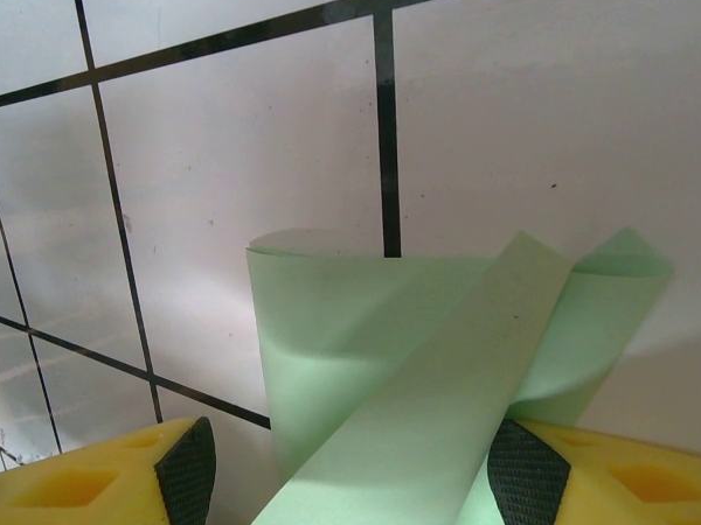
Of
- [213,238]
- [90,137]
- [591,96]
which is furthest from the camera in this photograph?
[90,137]

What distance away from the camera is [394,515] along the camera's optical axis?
0.330 feet

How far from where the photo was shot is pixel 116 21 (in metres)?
0.125

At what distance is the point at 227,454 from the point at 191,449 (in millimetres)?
71

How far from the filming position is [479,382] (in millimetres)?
87

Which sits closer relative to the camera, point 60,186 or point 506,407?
point 506,407

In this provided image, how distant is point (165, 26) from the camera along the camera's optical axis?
11.5cm

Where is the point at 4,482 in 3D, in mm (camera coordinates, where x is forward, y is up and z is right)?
(66, -32, -51)

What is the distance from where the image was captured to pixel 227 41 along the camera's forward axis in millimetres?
105

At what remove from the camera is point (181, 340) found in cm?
14.5

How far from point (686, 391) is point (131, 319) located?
0.512ft

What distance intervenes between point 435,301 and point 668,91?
49mm

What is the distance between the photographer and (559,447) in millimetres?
73

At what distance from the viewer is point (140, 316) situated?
156 millimetres

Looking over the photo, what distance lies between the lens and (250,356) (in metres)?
0.128

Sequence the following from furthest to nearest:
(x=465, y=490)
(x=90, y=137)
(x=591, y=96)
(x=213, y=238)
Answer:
(x=90, y=137) > (x=213, y=238) > (x=465, y=490) > (x=591, y=96)

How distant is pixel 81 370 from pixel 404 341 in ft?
0.537

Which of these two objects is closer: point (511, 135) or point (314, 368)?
point (511, 135)

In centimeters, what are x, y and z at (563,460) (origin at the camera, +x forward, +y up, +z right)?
(6.9, -3.0, 3.2)

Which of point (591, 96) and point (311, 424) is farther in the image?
point (311, 424)

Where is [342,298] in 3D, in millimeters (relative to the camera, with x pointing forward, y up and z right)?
(101, -8, -2)

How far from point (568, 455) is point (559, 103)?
54 millimetres
